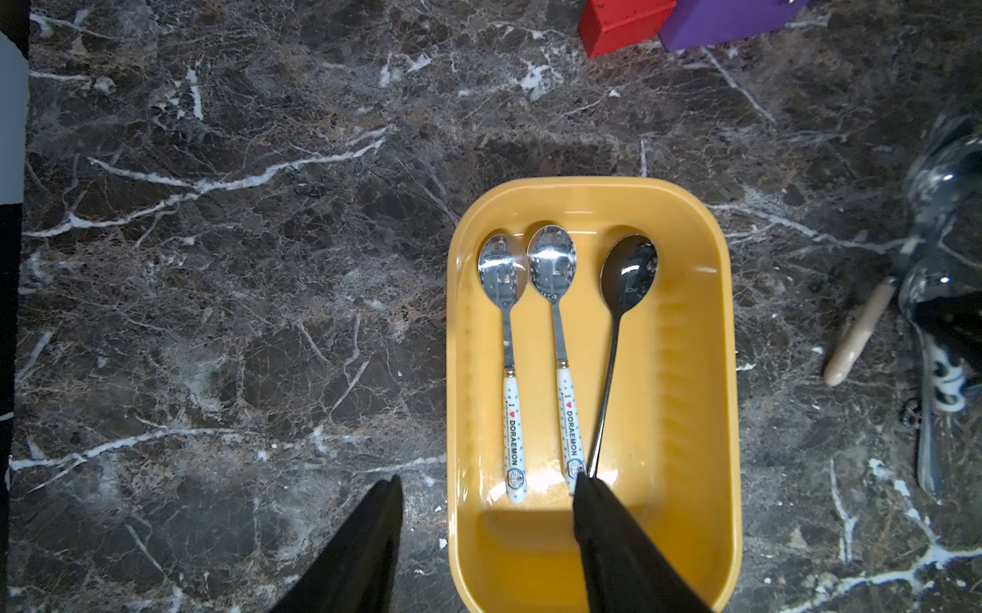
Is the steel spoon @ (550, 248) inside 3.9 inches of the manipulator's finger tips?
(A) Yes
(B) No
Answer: B
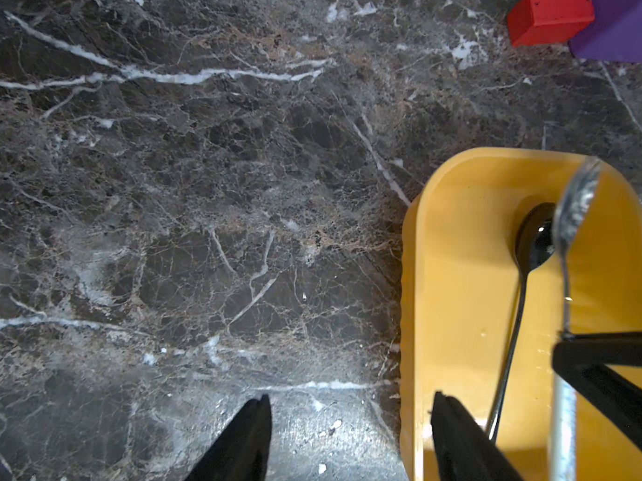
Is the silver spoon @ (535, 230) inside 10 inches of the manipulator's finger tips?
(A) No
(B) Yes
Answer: B
